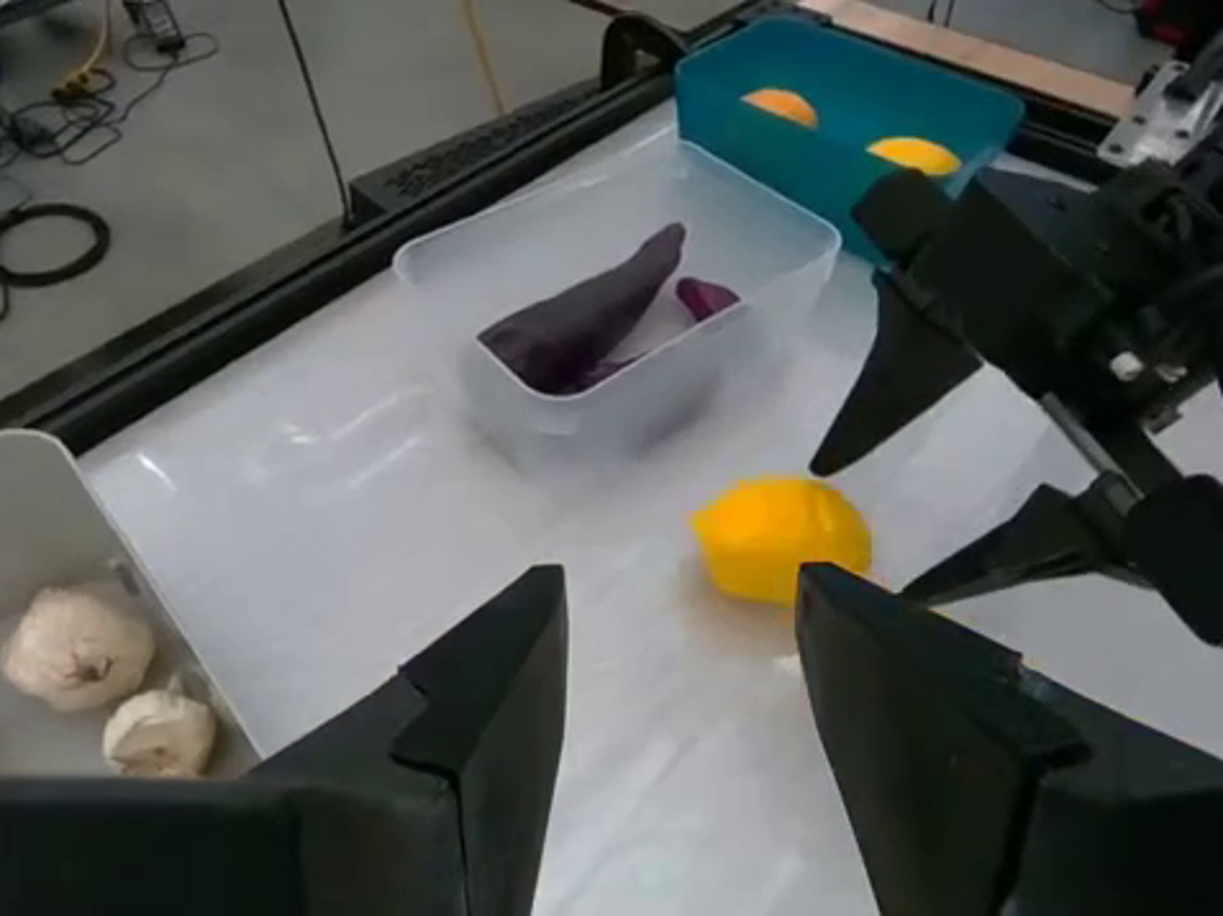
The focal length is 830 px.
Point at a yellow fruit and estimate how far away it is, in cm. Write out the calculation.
Pixel: (780, 522)
Edge pixels: (709, 567), (853, 507)
Span in the image = sqrt((853 - 709)^2 + (567 - 507)^2) = 156 px
Actual span ≈ 6.0 cm
Depth = focal length * actual span / span in the image = 830 * 6.0 / 156 = 31.9 cm
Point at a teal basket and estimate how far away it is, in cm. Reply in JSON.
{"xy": [883, 96], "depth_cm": 54.5}
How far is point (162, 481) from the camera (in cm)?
37.1
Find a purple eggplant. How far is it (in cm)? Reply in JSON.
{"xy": [552, 342], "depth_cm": 37.7}
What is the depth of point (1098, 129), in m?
0.590
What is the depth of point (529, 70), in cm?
248.4
